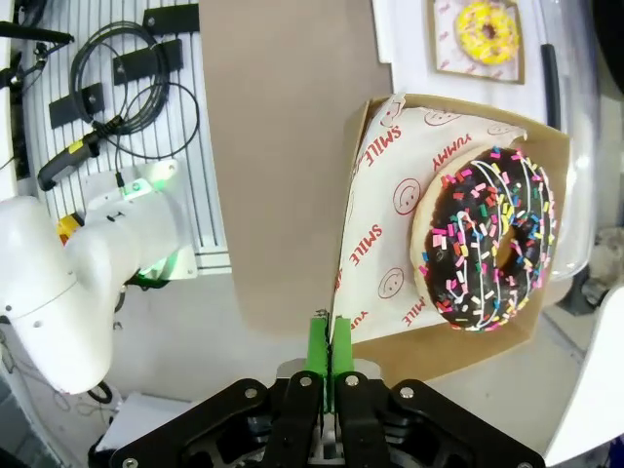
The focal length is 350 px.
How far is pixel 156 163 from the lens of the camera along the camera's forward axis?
62.0cm

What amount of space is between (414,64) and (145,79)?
1.574 ft

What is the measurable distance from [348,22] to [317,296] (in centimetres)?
40.2

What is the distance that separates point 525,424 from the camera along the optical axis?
174.2cm

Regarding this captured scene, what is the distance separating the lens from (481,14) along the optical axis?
37.1 centimetres

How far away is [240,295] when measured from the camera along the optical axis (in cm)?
54.1

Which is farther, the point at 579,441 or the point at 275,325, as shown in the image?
the point at 579,441

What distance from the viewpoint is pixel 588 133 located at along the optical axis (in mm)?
414

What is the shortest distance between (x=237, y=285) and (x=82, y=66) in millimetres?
550

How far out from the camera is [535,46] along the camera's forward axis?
0.401 m

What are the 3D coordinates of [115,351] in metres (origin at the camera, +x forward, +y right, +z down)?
(1.682, -1.091, 0.600)

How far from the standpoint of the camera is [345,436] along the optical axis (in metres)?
0.066

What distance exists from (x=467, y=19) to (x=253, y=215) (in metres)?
0.412

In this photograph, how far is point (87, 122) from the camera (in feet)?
1.888

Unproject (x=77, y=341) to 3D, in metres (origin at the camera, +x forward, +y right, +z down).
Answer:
(0.329, -0.267, 0.112)

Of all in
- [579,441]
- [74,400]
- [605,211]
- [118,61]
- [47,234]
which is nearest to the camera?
[47,234]

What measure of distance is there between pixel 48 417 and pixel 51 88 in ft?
8.704

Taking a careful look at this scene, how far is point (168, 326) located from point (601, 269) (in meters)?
1.905

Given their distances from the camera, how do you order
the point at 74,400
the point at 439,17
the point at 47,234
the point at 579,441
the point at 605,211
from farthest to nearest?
the point at 74,400 > the point at 605,211 > the point at 579,441 > the point at 439,17 > the point at 47,234

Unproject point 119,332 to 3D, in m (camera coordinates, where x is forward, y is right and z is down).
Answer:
(1.643, -1.026, 0.478)

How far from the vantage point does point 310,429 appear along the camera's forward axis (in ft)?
0.224

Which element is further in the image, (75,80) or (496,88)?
(75,80)

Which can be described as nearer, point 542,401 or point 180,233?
point 180,233
